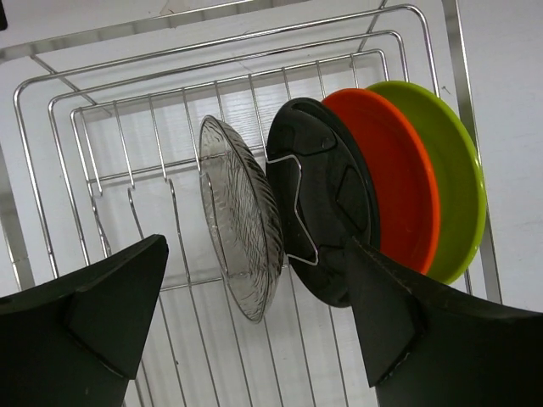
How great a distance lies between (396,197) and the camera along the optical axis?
0.663 feet

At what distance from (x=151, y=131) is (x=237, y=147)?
0.150m

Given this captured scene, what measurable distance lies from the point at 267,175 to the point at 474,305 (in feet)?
0.771

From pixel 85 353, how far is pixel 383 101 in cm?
18.7

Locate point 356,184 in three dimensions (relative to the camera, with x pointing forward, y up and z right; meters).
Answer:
(0.184, 0.012, 0.051)

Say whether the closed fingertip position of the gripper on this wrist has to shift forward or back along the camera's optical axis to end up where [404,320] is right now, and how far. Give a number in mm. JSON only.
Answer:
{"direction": "back", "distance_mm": 68}

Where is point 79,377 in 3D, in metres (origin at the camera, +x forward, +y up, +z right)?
(0.083, -0.043, -0.047)

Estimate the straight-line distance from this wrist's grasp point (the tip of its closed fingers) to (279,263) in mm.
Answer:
52

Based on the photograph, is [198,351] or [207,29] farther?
[198,351]

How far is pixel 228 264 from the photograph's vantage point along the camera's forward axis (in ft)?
1.005

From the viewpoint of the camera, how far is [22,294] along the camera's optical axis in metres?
0.084

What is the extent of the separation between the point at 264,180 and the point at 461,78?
146 millimetres

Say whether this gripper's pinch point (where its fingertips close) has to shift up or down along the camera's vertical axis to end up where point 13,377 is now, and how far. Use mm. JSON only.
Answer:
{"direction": "down", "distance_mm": 17}

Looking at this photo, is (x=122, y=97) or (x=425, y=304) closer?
(x=425, y=304)

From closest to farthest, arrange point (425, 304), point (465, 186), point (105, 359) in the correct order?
1. point (425, 304)
2. point (105, 359)
3. point (465, 186)

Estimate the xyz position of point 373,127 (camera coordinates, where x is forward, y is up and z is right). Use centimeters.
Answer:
(21.0, 5.0, 6.9)

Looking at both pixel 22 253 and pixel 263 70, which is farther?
pixel 263 70

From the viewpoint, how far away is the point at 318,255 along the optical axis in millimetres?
238

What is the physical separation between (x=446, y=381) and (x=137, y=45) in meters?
0.337

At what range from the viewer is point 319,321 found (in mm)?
331

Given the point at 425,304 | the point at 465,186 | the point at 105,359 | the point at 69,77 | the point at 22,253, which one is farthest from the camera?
the point at 69,77

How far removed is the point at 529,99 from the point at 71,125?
43.5cm

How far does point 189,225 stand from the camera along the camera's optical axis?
1.046ft

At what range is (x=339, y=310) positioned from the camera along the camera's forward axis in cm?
33.0

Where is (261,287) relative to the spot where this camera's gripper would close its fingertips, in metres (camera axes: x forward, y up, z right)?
(0.065, -0.035, 0.003)

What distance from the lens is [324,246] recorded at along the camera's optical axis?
0.229 m

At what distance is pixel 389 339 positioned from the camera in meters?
0.092
